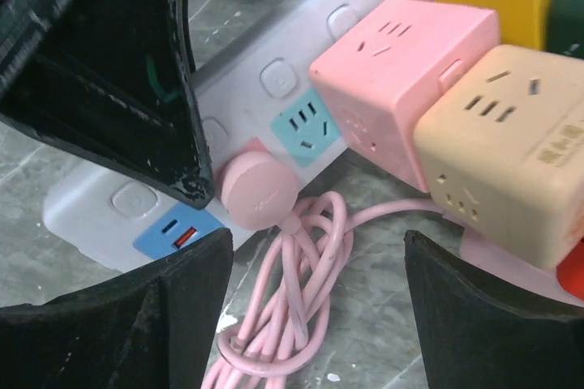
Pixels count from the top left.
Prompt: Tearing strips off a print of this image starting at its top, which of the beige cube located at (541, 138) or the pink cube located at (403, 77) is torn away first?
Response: the pink cube

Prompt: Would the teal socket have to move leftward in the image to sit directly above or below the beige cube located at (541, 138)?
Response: no

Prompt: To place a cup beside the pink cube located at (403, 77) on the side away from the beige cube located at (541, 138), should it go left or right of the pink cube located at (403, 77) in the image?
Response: left

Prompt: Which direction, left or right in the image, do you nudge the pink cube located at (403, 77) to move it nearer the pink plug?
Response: left

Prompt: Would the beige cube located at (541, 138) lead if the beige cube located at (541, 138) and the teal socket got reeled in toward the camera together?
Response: yes

